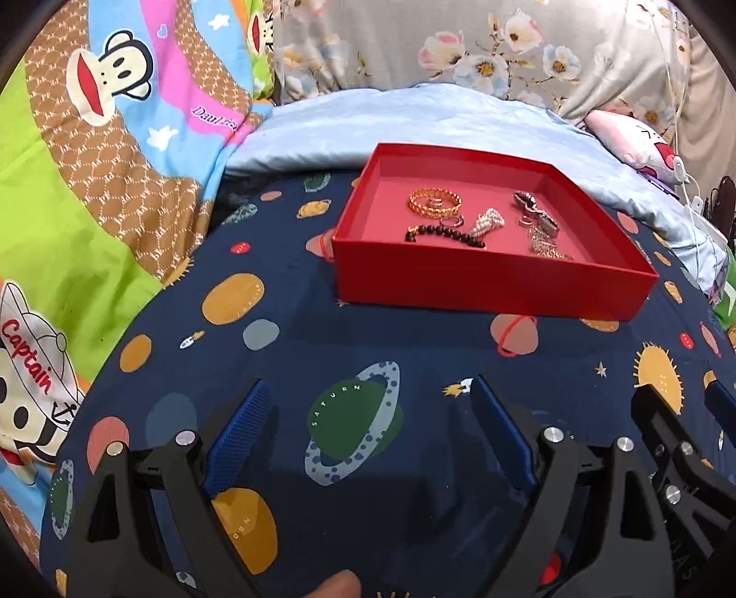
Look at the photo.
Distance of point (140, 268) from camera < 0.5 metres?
yes

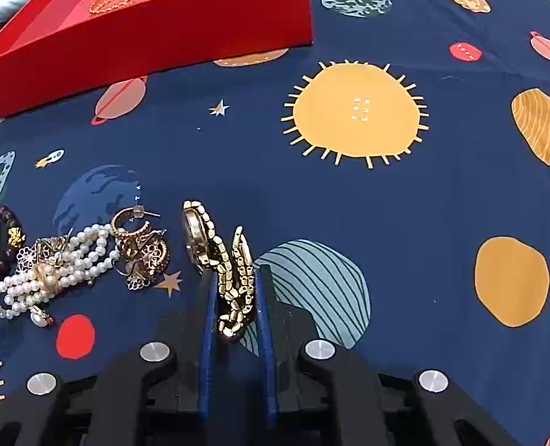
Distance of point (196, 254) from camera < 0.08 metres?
no

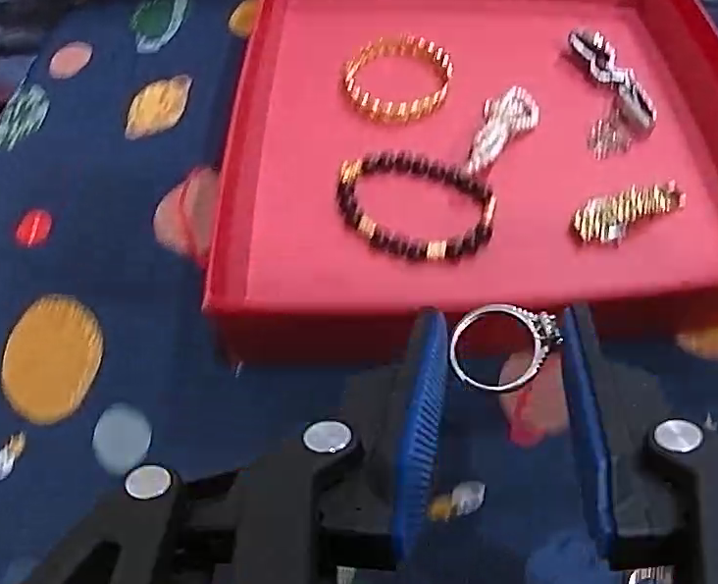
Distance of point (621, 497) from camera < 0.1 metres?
yes

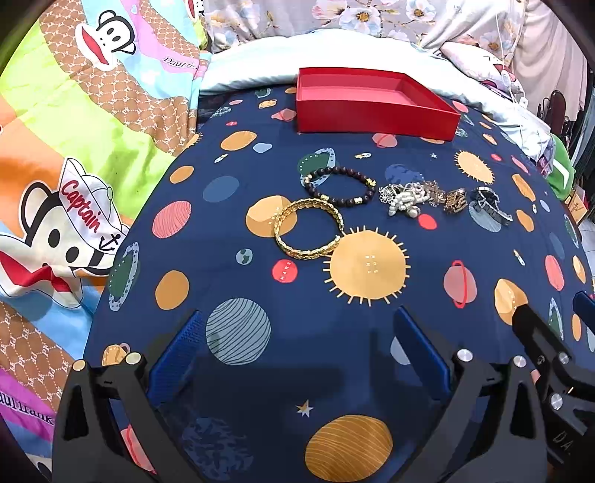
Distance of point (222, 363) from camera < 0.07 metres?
no

